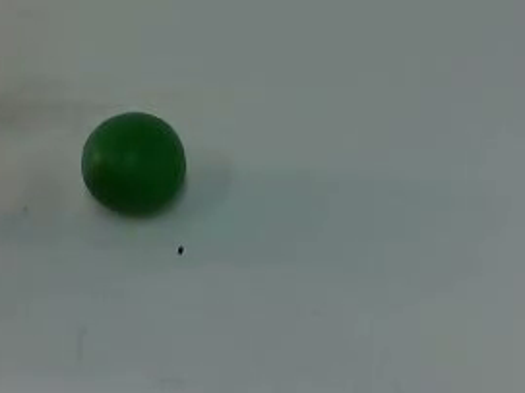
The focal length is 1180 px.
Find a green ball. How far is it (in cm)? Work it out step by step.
Position in the image: (132, 151)
Endpoints: (82, 163), (185, 163)
Size in the image = 185 - 82 = 103 px
True size ~ 4.3 cm
Depth = focal length * true size / size in the image = 1180 * 4.3 / 103 = 49.3 cm
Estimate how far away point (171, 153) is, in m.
0.497
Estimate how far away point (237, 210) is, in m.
0.514
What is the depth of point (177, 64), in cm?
57.5
